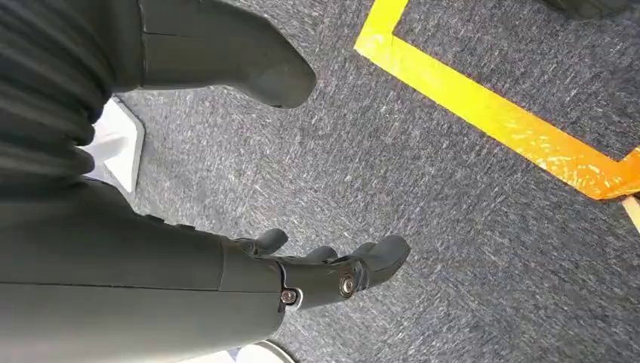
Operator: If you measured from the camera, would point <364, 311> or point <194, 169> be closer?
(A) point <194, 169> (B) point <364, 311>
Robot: B
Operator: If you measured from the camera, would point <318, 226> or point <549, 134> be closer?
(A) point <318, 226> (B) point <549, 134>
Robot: B
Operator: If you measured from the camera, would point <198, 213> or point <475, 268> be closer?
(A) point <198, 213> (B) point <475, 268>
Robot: B
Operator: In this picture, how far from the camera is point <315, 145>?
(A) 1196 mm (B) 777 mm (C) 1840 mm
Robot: B
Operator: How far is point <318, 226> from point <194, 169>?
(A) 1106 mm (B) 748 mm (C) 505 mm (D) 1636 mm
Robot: C
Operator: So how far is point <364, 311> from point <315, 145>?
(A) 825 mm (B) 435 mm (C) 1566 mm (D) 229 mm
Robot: B
